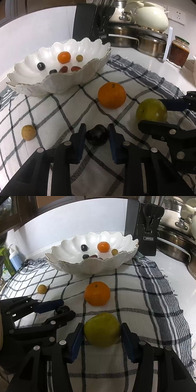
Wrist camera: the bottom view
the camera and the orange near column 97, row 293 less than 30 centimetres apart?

yes

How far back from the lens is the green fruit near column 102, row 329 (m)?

0.098 metres

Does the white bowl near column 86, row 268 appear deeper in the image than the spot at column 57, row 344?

yes

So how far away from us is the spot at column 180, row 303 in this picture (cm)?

14.4 centimetres

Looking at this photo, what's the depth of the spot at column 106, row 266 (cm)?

18.6 centimetres

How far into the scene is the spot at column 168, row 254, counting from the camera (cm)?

28.5 centimetres

